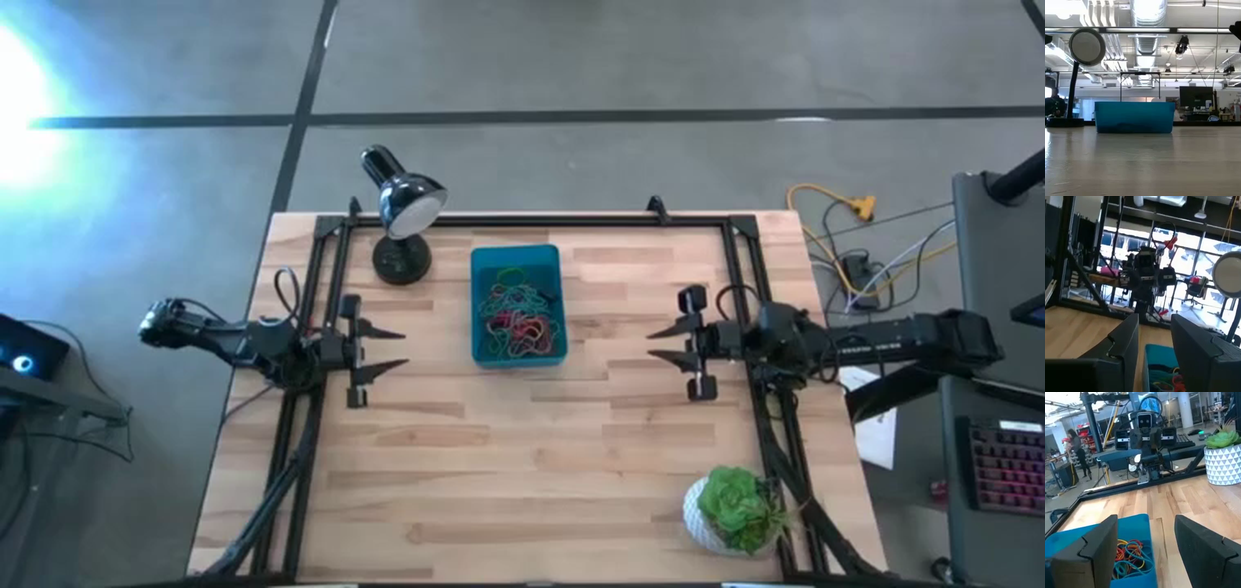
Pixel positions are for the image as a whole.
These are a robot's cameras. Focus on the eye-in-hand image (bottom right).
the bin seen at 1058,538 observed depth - 0.437 meters
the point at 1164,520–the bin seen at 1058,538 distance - 0.288 meters
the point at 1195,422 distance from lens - 3.829 meters
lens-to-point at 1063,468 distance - 3.706 meters
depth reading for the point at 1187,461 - 0.919 meters
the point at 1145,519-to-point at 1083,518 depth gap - 0.243 meters
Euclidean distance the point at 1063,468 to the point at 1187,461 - 3.415 meters
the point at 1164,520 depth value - 0.511 meters
